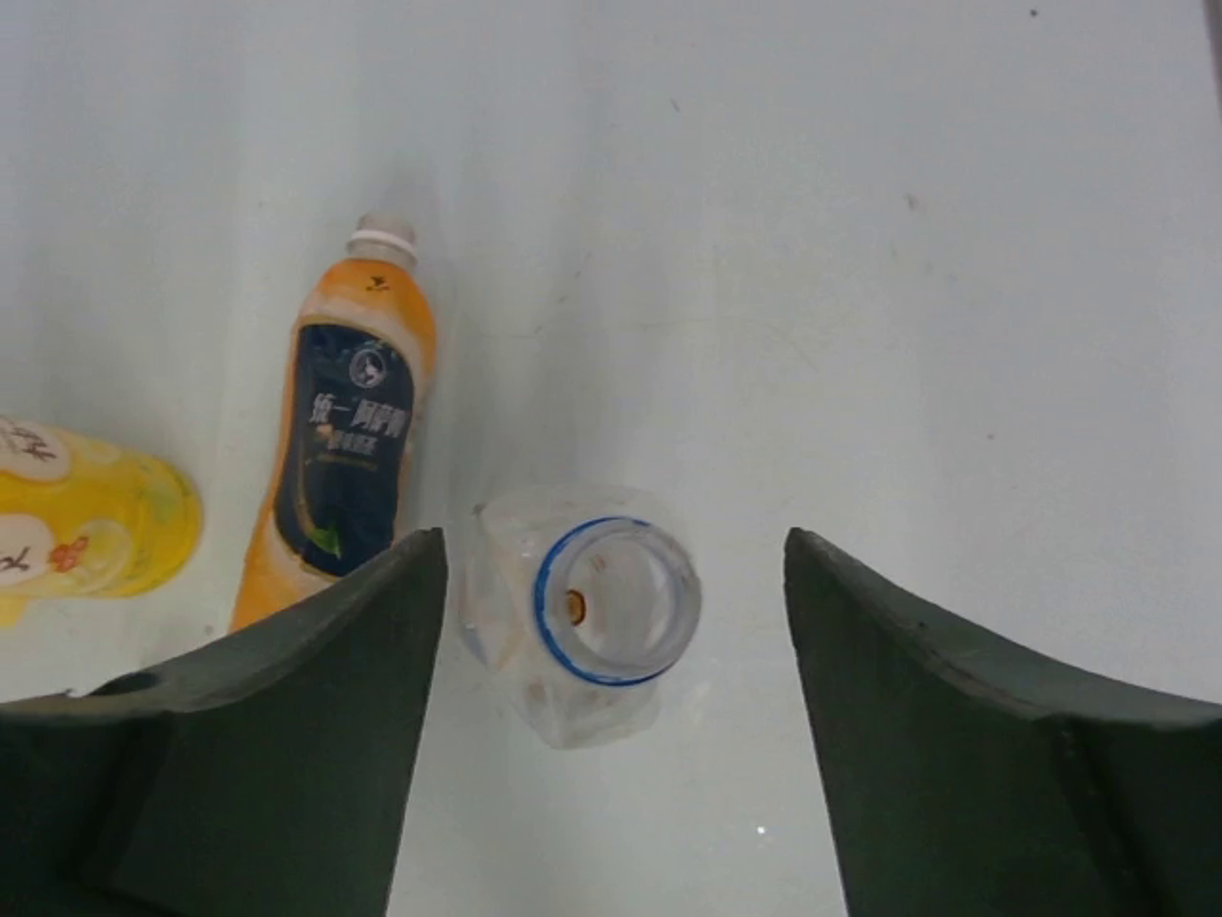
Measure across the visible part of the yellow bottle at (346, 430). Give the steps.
True span ≈ 5.5 cm
Edges: (281, 417), (410, 444)
Span in the image = √((410 − 281)² + (444 − 417)²) = 132 px
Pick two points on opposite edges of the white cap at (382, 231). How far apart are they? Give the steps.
True span ≈ 2.6 cm
Edges: (358, 224), (414, 242)
Span in the image = √((414 − 358)² + (242 − 224)²) = 59 px
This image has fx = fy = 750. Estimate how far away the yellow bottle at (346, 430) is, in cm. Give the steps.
Distance from the camera = focal length × true span / span in the image = 750 × 5.5 / 132 = 31.2 cm
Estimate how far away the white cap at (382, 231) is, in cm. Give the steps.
Distance from the camera = focal length × true span / span in the image = 750 × 2.6 / 59 = 33.1 cm
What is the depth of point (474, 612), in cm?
35.1
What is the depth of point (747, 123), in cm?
39.4
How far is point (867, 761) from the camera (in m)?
0.10
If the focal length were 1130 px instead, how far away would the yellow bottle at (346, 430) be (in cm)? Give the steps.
Distance from the camera = focal length × true span / span in the image = 1130 × 5.5 / 132 = 47.1 cm
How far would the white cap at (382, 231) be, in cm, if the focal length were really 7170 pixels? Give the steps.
Distance from the camera = focal length × true span / span in the image = 7170 × 2.6 / 59 = 316.0 cm
